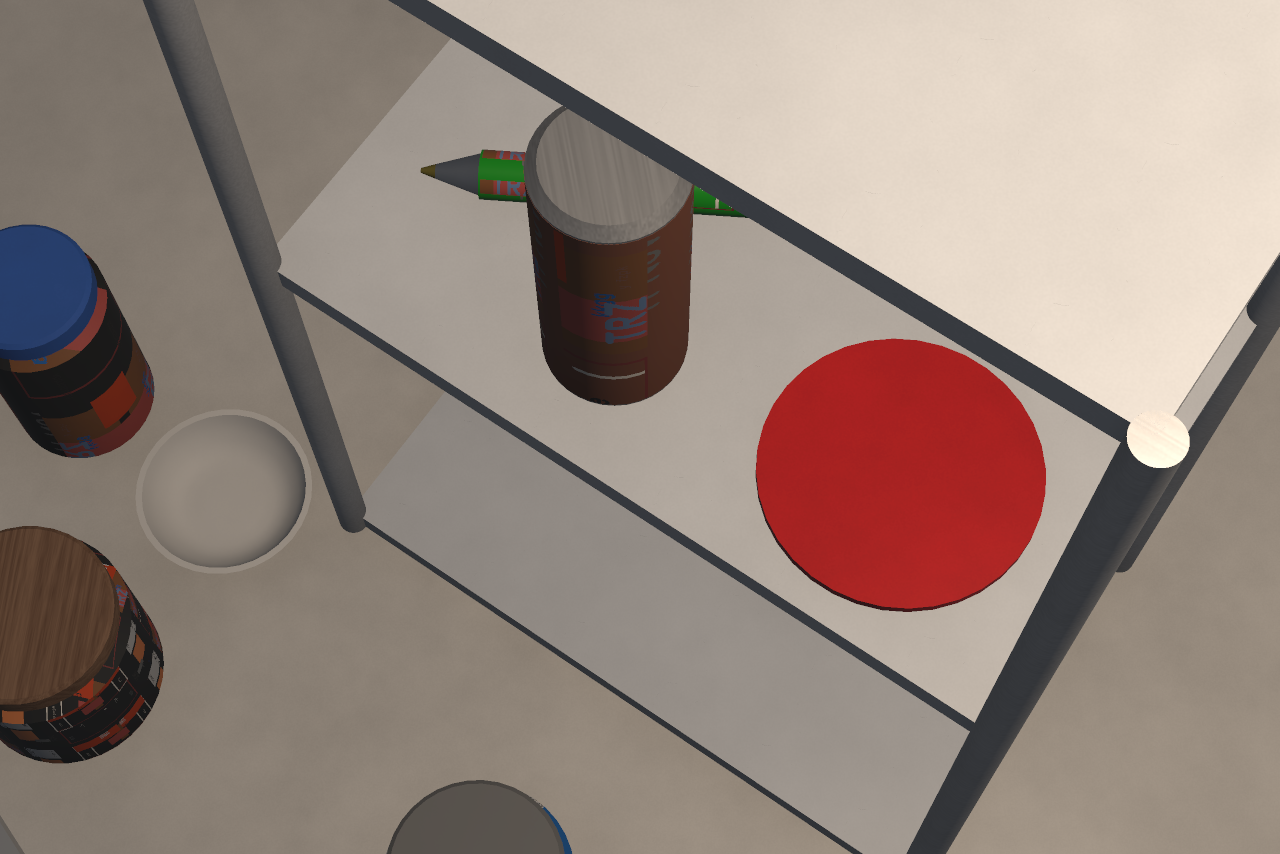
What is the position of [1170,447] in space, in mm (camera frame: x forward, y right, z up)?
(502, 121, -5)

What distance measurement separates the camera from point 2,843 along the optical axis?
166.1 centimetres

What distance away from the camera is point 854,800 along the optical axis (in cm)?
100.4

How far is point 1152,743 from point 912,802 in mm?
119

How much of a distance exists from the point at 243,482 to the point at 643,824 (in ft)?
0.841

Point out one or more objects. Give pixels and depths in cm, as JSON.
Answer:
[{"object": "jar", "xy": [67, 347], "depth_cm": 98.2}, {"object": "can", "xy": [607, 261], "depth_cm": 68.4}]

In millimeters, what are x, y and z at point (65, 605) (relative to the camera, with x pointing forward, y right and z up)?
(953, -248, -77)

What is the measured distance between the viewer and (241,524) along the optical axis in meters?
1.065

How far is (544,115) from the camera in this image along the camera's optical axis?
84.0cm

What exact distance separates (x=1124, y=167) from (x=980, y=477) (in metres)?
0.260

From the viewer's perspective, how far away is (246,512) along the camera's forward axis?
1.068 meters

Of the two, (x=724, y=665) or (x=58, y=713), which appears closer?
(x=58, y=713)

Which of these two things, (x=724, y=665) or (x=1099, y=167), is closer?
(x=1099, y=167)

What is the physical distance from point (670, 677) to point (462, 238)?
0.952 ft

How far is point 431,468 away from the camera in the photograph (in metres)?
1.067

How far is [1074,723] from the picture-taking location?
3.378ft

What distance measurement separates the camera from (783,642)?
40.67 inches

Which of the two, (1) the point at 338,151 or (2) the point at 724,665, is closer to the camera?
(2) the point at 724,665
